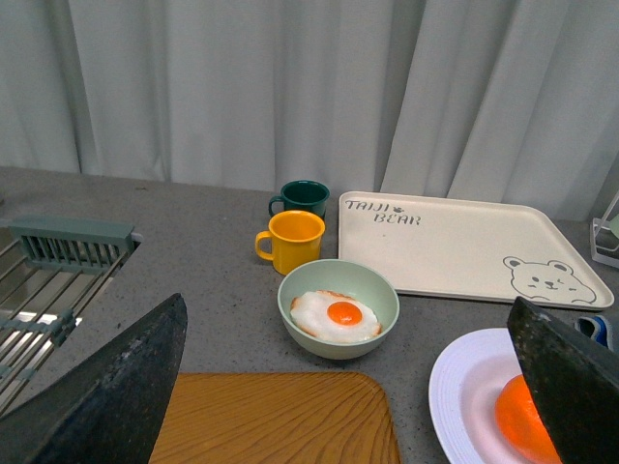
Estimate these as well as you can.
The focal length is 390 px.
Which of these is closer to the viewer: the surface at 50,157 or the surface at 356,277?
Answer: The surface at 356,277
Need depth of the surface at 576,95 from the camera. [centimeters]
Answer: About 59.8 cm
Camera distance of the surface at 169,221, in centimeters?
Answer: About 65.6 cm
